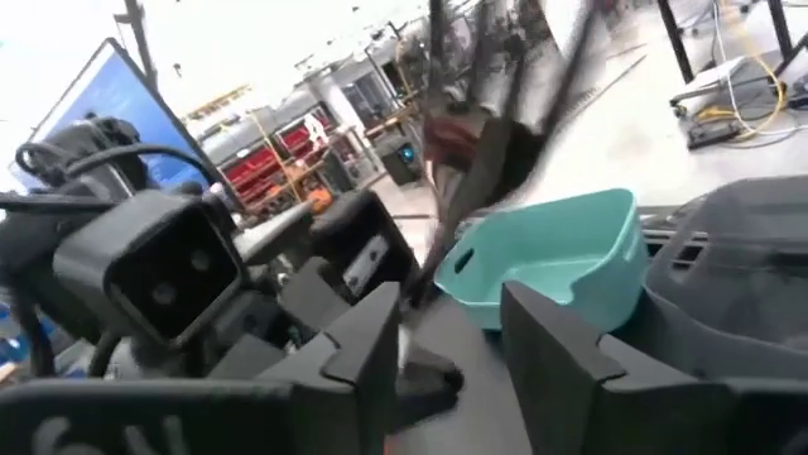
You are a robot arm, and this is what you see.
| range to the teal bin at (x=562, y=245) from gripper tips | 42 cm. |
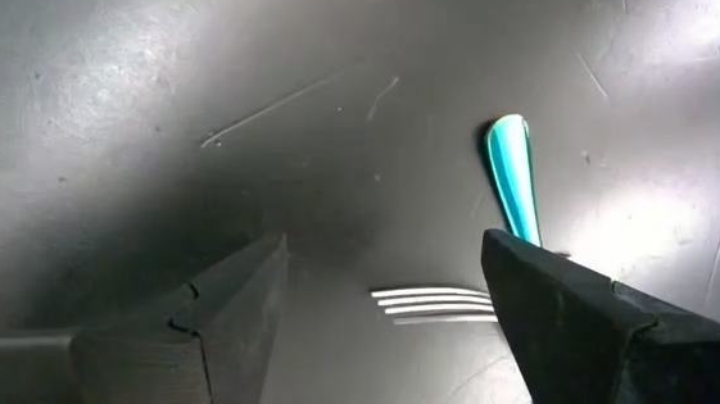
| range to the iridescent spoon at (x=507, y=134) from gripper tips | 7 cm. |
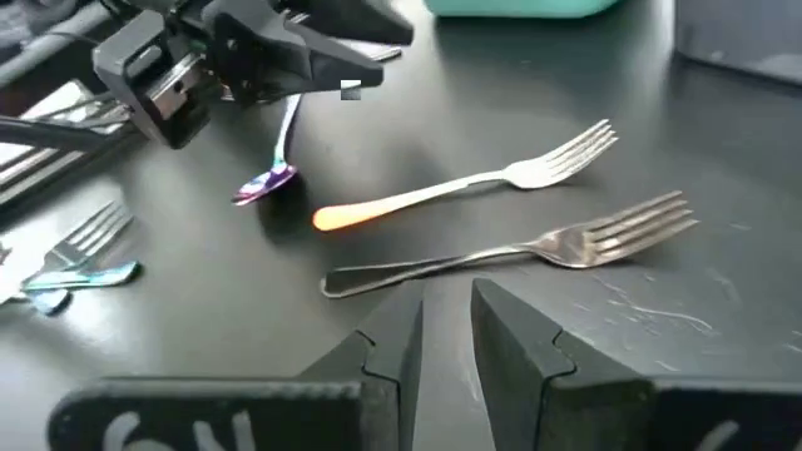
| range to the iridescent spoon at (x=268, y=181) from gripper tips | 20 cm. |
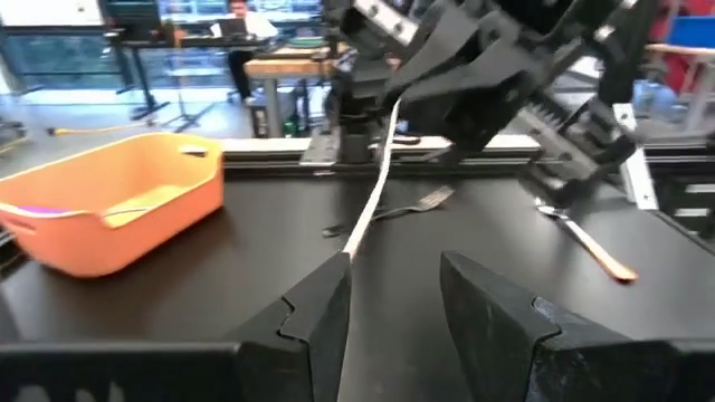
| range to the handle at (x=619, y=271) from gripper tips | 33 cm. |
